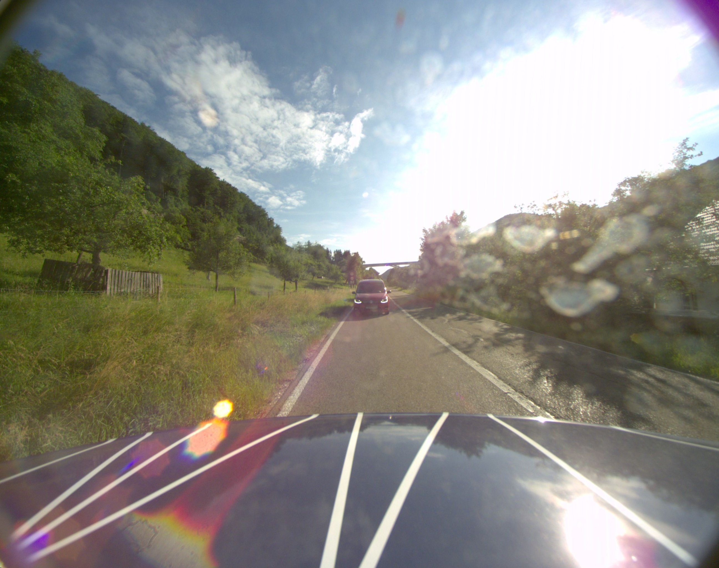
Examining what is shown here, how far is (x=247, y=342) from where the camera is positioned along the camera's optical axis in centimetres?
671

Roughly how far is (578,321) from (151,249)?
613 inches

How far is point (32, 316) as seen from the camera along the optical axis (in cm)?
480

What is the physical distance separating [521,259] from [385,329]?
13094mm

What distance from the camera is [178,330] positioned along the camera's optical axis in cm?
528

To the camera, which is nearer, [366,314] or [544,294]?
[544,294]

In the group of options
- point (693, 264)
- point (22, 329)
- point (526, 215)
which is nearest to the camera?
point (22, 329)

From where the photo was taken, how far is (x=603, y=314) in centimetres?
765

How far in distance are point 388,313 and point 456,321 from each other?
4108mm

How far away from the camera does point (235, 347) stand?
5880 mm

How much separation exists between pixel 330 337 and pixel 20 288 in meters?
9.47

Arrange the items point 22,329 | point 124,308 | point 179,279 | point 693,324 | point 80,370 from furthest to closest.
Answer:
point 179,279 → point 693,324 → point 124,308 → point 22,329 → point 80,370

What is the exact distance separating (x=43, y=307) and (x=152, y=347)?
3.33 m

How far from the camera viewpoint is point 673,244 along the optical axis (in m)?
11.2

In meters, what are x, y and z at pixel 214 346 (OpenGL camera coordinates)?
(-2.97, -1.20, -5.12)

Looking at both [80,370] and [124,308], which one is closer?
[80,370]

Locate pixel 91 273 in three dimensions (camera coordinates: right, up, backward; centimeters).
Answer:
(-894, 44, -838)

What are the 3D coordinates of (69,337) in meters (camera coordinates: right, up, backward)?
(-4.63, -0.81, -4.01)

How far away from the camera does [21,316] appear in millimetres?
5087

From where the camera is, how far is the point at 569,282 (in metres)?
8.83

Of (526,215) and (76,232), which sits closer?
(76,232)

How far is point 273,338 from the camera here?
727cm

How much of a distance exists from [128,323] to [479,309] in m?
13.3
